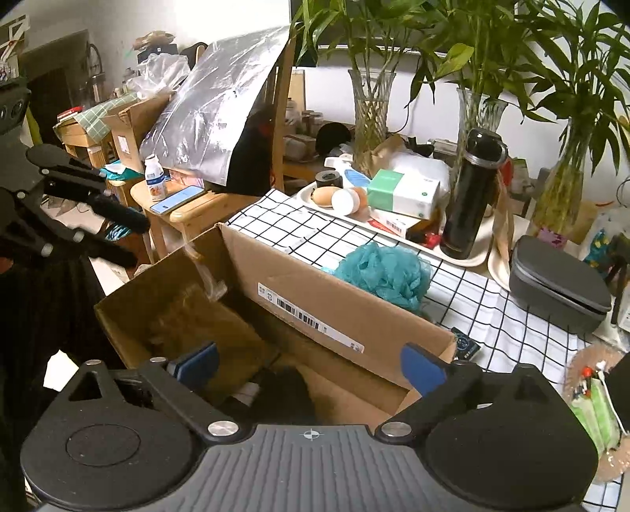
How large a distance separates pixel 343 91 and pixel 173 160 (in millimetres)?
837

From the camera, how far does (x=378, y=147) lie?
0.654 meters

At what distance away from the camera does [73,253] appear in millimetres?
155

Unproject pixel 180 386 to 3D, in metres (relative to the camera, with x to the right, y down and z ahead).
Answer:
(-0.036, 0.031, 0.072)

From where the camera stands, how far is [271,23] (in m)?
1.064

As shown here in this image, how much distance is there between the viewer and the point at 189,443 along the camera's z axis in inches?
1.97

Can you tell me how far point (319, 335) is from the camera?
11.26 inches

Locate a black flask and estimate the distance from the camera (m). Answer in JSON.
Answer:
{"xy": [473, 189], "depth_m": 0.426}

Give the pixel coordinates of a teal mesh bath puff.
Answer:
(384, 272)

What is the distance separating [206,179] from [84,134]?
40.19 inches

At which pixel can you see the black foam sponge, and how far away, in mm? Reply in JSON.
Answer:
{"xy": [284, 394], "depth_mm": 315}

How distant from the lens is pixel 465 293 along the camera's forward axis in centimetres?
45.3

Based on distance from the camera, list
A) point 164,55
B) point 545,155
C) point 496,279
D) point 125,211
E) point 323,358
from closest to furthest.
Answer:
point 125,211 → point 323,358 → point 496,279 → point 545,155 → point 164,55

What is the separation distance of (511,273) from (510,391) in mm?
446

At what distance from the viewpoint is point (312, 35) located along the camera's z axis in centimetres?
46.6

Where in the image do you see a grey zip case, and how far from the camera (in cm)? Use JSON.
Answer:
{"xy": [559, 292], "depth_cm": 33.9}

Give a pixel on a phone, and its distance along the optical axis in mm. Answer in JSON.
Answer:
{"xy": [177, 199], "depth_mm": 763}

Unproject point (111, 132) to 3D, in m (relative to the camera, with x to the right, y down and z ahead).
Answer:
(-1.009, -0.720, 1.117)

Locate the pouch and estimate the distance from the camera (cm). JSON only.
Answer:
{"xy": [185, 319], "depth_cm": 30.1}

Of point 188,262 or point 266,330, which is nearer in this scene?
point 188,262

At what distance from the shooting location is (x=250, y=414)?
0.292m

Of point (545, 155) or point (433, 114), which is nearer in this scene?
point (545, 155)

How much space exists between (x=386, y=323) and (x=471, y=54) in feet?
1.503
